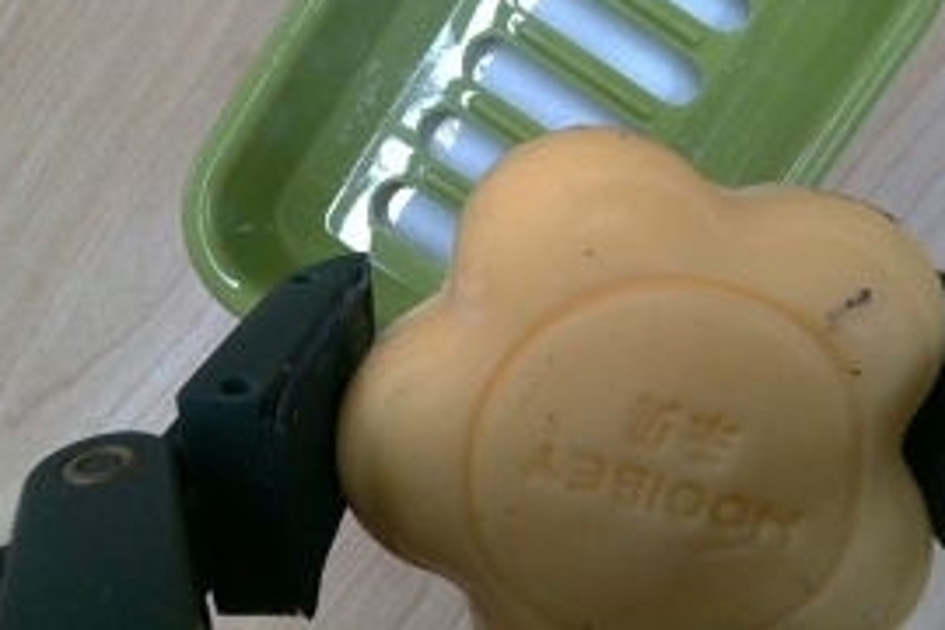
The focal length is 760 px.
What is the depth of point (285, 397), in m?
0.064
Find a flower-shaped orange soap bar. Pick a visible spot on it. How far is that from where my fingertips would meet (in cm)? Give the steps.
Where the fingertips would meet: at (604, 348), depth ≈ 11.4 cm
Flower-shaped orange soap bar: at (628, 411), depth ≈ 6.0 cm
Ahead = object depth − fingertip depth = 6.0 − 11.4 = -5.4 cm
Right of the fingertips ≈ -0.3 cm
Down from the fingertips ≈ 0.1 cm
Total distance = √(ahead² + right² + down²) = √((-5.4)² + (-0.3)² + 0.1²) = 5.4 cm
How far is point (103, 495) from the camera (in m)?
0.062
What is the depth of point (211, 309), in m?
0.167
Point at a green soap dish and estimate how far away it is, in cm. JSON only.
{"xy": [701, 12], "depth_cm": 14.9}
